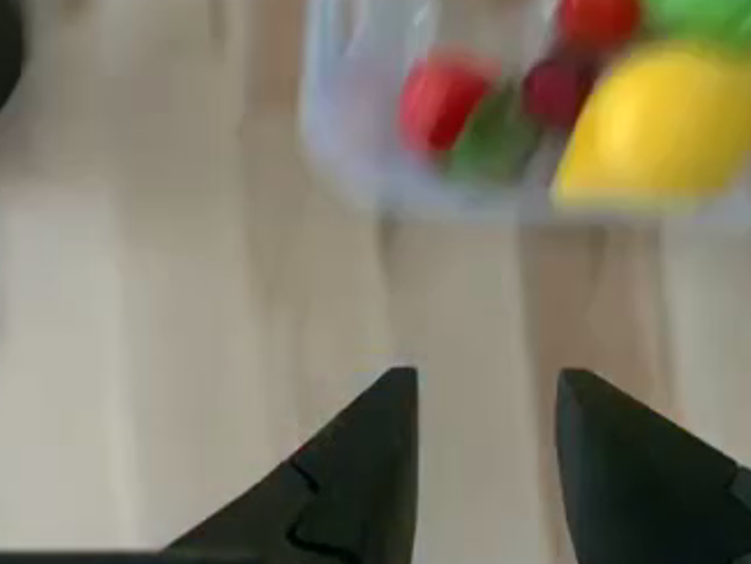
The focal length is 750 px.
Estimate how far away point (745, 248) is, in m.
0.223
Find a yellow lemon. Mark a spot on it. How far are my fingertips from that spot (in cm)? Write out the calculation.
Where the fingertips would meet: at (503, 408), depth ≈ 11.0 cm
Yellow lemon: at (666, 135), depth ≈ 18.9 cm
Ahead = object depth - fingertip depth = 18.9 - 11.0 = 7.9 cm
Right of the fingertips ≈ 4.9 cm
Down from the fingertips ≈ -5.5 cm
Straight-line distance = √(ahead² + right² + down²) = √(7.9² + 4.9² + (-5.5)²) = 10.8 cm
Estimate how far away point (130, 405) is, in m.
0.246
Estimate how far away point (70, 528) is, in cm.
24.7
